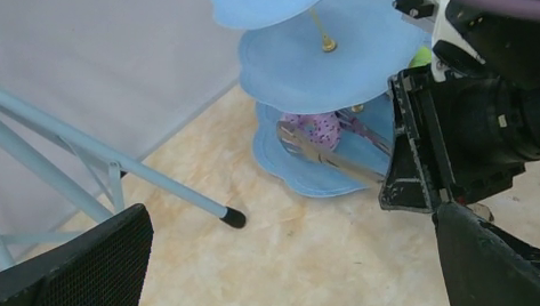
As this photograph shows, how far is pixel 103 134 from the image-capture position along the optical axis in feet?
2.287

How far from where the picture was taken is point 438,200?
1.101ft

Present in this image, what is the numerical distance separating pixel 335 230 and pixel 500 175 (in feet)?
0.662

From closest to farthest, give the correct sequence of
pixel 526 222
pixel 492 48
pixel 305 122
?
pixel 492 48, pixel 526 222, pixel 305 122

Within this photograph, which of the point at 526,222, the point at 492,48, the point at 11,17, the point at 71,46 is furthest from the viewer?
the point at 71,46

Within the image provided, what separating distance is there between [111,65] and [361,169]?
36.5 centimetres

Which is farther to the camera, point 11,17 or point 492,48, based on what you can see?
point 11,17

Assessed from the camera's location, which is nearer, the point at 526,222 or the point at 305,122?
the point at 526,222

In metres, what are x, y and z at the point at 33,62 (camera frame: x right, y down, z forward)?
(-0.285, -0.110, 0.608)

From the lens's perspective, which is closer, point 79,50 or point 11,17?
point 11,17

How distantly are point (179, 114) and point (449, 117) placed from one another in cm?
47.7

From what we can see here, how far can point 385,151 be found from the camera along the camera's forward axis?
0.500 m

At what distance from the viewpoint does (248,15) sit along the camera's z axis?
419 millimetres

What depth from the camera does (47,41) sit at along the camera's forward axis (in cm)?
60.3

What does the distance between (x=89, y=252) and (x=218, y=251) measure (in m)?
0.455

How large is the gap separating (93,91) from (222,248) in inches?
11.05

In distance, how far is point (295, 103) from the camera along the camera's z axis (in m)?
0.471

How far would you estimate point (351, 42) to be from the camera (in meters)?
0.499

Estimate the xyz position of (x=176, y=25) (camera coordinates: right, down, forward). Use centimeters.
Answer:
(-12.4, -17.0, 66.6)

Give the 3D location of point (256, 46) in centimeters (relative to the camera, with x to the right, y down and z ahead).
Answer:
(-1.4, -11.4, 53.1)

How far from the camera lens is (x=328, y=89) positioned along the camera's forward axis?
1.545ft

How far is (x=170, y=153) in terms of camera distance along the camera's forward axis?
27.19 inches
